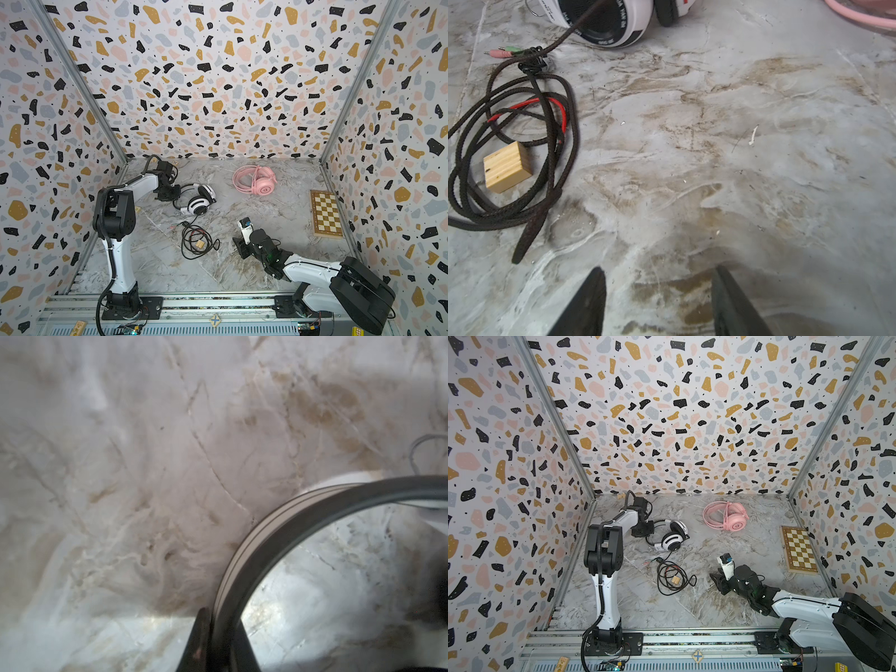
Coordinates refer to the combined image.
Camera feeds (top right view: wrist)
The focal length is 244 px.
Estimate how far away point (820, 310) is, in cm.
13.4
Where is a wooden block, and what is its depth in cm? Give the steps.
Position in the image: (508, 167)
Edges: (498, 150), (516, 184)
Apparent span = √((516 - 498)² + (184 - 150)²) = 38 px
Actual span ≈ 3.3 cm
Depth = focal length · actual span / apparent span = 244 · 3.3 / 38 = 21.2 cm
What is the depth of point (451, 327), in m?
0.158
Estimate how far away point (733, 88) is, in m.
0.218
